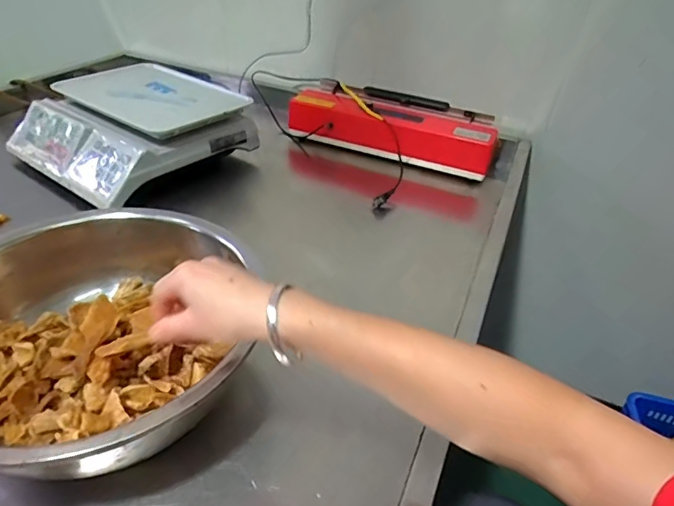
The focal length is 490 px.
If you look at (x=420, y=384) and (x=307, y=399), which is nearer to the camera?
(x=420, y=384)

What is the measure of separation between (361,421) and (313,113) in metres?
0.748

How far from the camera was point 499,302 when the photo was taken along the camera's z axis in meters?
1.413

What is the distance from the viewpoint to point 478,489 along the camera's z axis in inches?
17.72

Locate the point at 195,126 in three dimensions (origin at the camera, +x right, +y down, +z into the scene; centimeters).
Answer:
(-25.0, -22.3, 86.6)

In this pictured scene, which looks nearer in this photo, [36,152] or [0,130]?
[36,152]

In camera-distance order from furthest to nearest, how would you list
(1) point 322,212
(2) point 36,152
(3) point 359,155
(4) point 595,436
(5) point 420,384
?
(1) point 322,212 → (3) point 359,155 → (2) point 36,152 → (5) point 420,384 → (4) point 595,436

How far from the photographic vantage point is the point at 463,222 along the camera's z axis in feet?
3.387

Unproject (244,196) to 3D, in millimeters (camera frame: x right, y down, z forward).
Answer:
(-201, -123, 1065)

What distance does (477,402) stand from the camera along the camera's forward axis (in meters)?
0.328

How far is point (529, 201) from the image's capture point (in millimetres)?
1231

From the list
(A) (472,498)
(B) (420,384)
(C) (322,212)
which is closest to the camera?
(B) (420,384)

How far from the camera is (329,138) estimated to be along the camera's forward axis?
3.469ft

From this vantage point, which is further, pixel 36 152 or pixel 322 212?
pixel 322 212

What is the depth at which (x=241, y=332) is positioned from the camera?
14.17 inches

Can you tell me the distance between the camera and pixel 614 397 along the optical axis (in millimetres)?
1406

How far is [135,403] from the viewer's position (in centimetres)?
47.5

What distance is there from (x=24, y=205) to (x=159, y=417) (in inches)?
25.06

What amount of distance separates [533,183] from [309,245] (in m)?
0.554

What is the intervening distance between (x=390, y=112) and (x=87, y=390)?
0.780 meters

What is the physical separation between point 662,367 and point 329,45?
3.837 feet

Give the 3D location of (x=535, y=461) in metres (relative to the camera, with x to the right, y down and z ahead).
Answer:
(0.128, 0.135, 0.317)

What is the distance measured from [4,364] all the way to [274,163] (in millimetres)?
704
